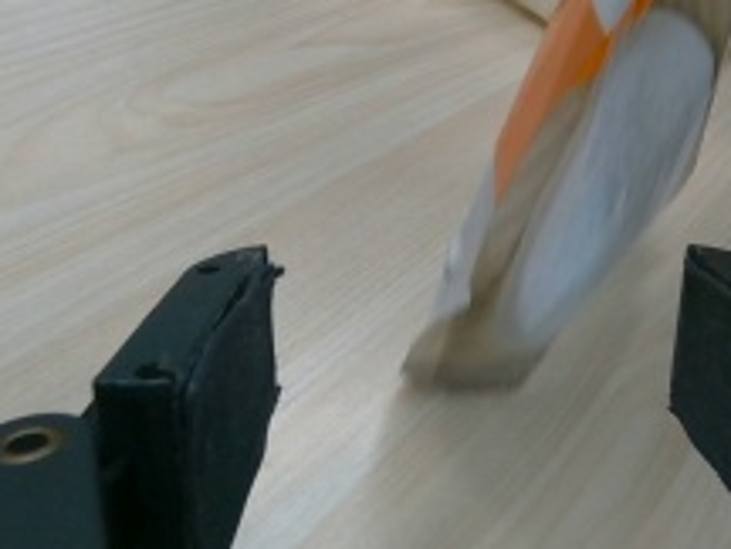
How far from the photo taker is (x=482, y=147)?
29.2cm

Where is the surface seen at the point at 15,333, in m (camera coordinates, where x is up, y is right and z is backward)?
(-0.015, -0.089, -0.194)

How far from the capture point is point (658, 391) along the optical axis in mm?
222

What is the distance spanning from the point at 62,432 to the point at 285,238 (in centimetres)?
16.6

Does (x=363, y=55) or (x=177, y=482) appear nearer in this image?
(x=177, y=482)

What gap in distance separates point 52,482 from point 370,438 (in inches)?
5.25

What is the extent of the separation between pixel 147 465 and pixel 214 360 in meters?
0.012

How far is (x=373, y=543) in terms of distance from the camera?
0.174m

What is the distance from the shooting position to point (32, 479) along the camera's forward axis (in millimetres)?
65

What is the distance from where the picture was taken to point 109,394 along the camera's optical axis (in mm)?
71

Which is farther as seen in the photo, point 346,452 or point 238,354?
point 346,452

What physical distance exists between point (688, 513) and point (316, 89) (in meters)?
0.202

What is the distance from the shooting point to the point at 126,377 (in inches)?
2.80

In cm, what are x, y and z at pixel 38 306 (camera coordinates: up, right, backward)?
(-0.8, -8.6, -20.1)

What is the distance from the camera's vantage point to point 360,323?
8.57 inches

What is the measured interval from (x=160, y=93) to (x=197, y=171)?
0.149 ft

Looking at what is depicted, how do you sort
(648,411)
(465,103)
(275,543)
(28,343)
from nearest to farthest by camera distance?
(275,543) → (28,343) → (648,411) → (465,103)

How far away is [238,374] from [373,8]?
0.301m

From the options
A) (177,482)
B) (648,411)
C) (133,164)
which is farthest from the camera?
(133,164)

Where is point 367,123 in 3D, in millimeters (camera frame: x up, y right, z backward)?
(59, 1, -286)

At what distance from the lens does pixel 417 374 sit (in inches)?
8.24

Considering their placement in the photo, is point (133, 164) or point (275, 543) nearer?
point (275, 543)

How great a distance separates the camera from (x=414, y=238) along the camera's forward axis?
24.7 cm
